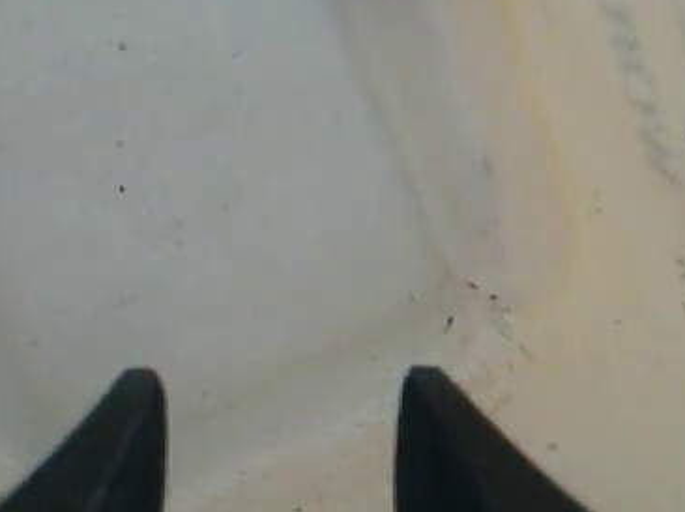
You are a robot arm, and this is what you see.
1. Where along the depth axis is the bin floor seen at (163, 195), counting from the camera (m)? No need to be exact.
0.21
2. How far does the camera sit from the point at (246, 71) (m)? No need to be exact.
0.20
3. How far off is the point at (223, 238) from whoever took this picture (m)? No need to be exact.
0.21
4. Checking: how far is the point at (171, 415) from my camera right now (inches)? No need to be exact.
9
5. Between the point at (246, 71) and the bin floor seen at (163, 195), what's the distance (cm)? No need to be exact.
3
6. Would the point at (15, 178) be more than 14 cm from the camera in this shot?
yes
